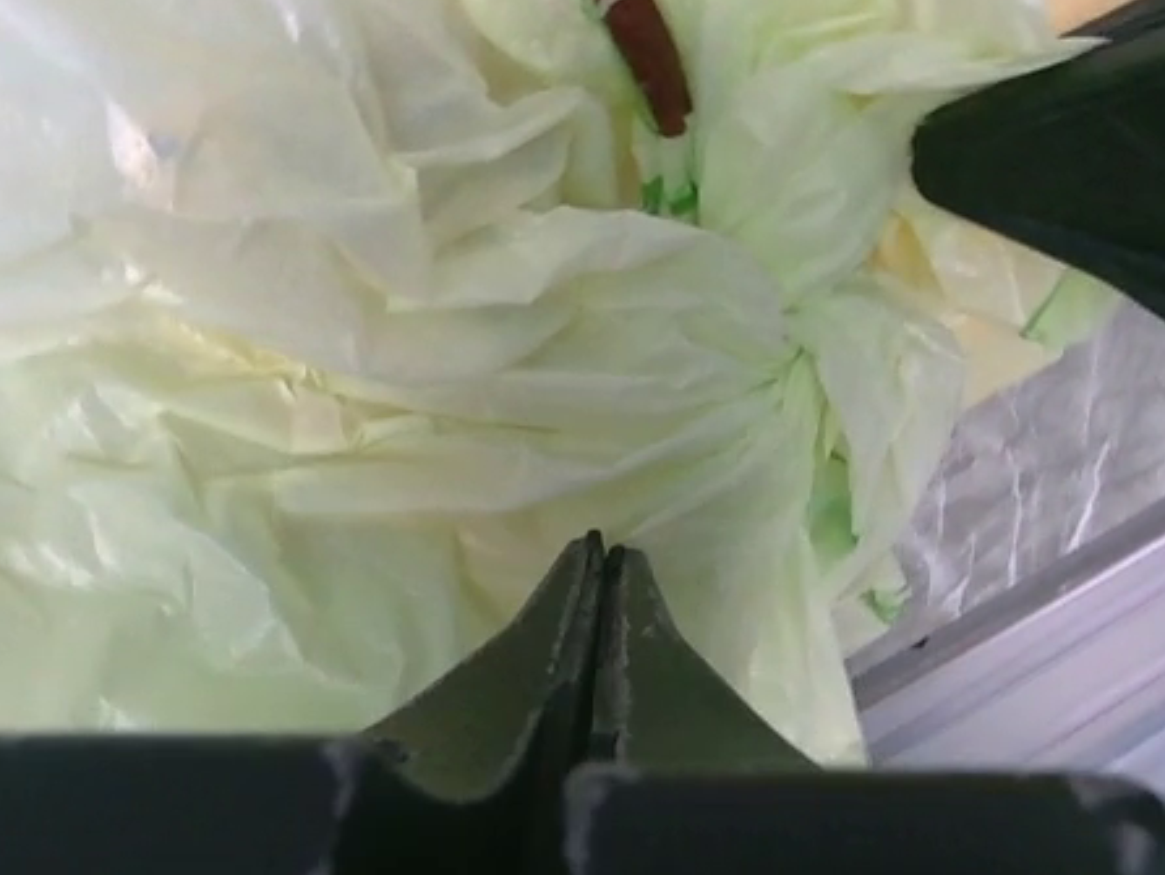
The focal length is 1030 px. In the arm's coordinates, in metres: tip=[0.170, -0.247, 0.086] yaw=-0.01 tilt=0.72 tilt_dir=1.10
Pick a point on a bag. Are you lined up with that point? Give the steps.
Bag: at (283, 275)
Going straight down, the gripper lands at: (493, 444)
Offset right in the picture ≈ -0.041 m
Offset up in the picture ≈ 0.042 m
Picture right, in the arm's axes = (cos(yaw), sin(yaw)) = (cos(-0.01), sin(-0.01)) = (1.000, -0.010)
Picture up, in the arm's axes = (-sin(yaw), cos(yaw)) = (0.010, 1.000)
Move = offset right · picture right + offset up · picture up = -0.041 · (1.000, -0.010) + 0.042 · (0.010, 1.000) = (-0.041, 0.042) m
New position = tip + move = (0.170, -0.247) + (-0.041, 0.042) = (0.129, -0.205) m
Length of the move = √((-0.041)² + 0.042²) = 0.059 m
Lined up (within 0.02 m)? 0.059 ≥ 0.02, so no
